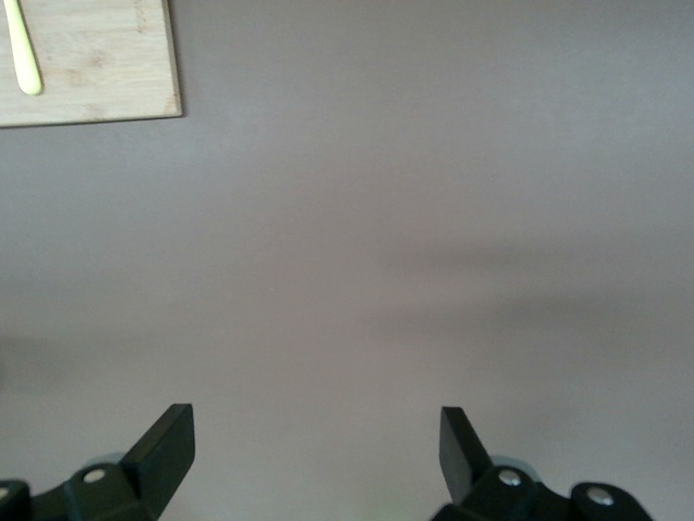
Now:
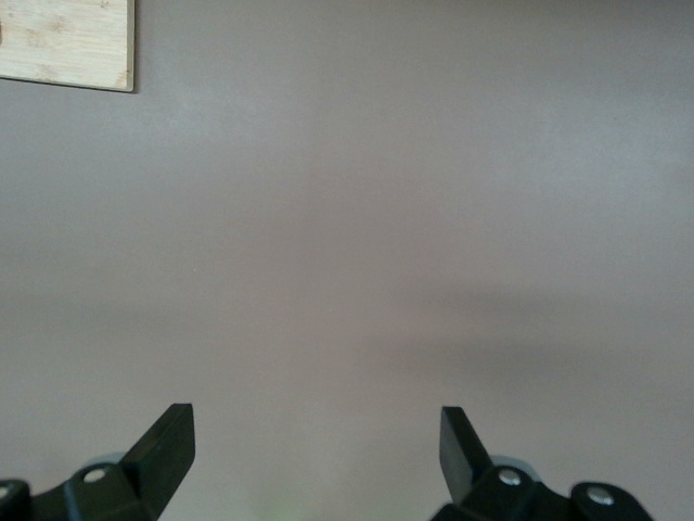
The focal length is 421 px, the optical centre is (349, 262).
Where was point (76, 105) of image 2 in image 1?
[126, 140]
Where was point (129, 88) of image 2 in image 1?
[178, 112]
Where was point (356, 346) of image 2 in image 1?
[449, 342]
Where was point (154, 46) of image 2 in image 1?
[197, 63]
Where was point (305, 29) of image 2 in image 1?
[353, 17]
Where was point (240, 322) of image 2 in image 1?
[325, 336]
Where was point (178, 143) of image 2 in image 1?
[236, 161]
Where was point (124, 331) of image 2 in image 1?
[208, 363]
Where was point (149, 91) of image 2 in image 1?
[198, 112]
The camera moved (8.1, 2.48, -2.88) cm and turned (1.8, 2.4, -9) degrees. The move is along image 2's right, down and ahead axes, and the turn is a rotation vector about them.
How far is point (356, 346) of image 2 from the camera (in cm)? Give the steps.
In image 1: (449, 342)
Lens distortion: small
Without the rotation = (449, 342) rotated by (-1.8, -2.4, 9) degrees = (417, 368)
Parallax in x = 417 − 356 = 61 px
Pixels from centre = 417 − 349 = 68 px
Depth = (focal length × move right − pixels from centre × move ahead) / parallax = (421 × 8.1 − 68 × (-2.88)) / 61 = (3410.1 − (-195.84)) / 61 = 3605.94 / 61 = 59.1 cm
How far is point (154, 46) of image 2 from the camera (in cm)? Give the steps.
In image 1: (197, 63)
Lens distortion: small
Without the rotation = (197, 63) rotated by (-1.8, -2.4, 9) degrees = (212, 54)
Parallax in x = 212 − 154 = 58 px
Pixels from centre = 212 − 349 = -137 px
Depth = (focal length × move right − pixels from centre × move ahead) / parallax = (421 × 8.1 − (-137) × (-2.88)) / 58 = (3410.1 − 394.56) / 58 = 3015.54 / 58 = 52.0 cm
